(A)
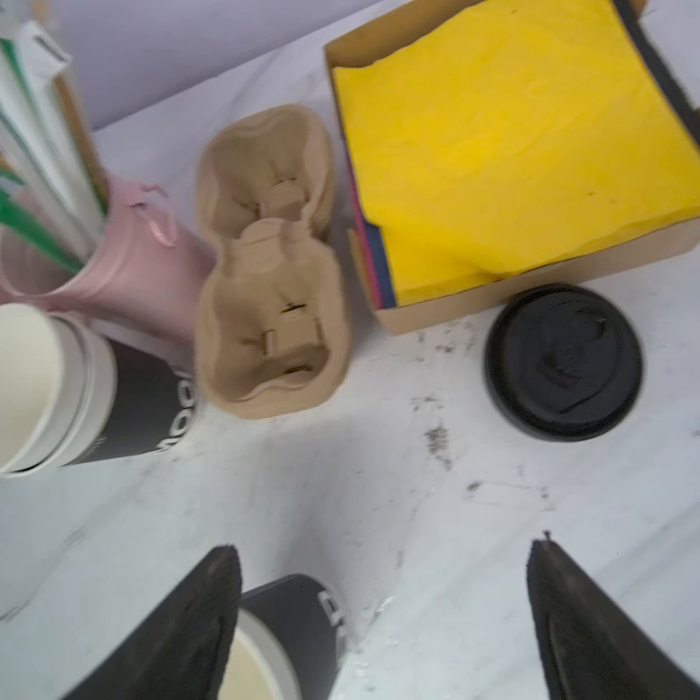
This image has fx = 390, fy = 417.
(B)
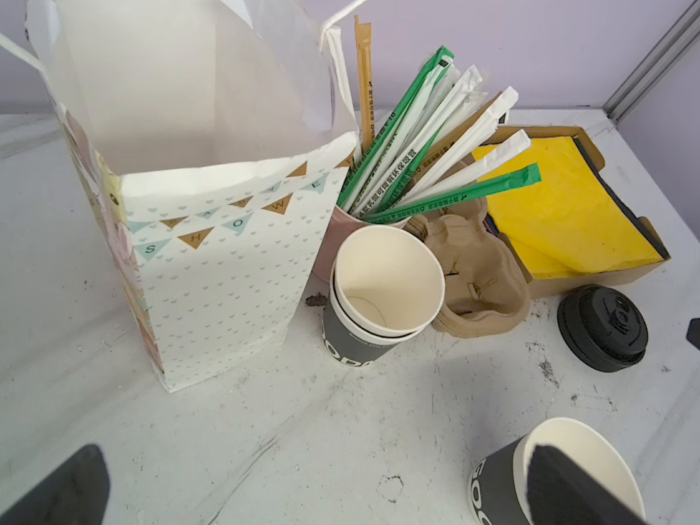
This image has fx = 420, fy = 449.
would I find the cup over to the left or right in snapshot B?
Right
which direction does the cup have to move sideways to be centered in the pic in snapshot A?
Right
